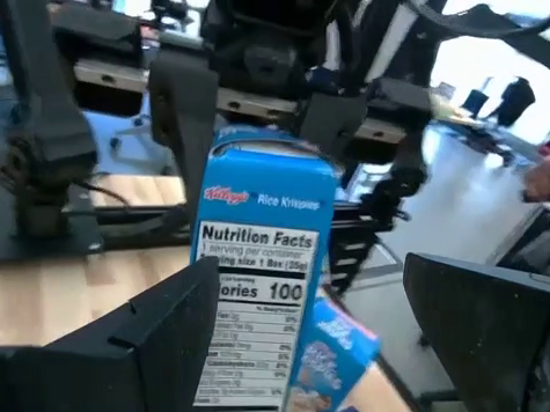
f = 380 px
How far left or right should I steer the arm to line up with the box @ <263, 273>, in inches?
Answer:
I'd say 0.6 in to the left.
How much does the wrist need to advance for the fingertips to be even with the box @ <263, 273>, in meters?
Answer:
0.023 m forward.
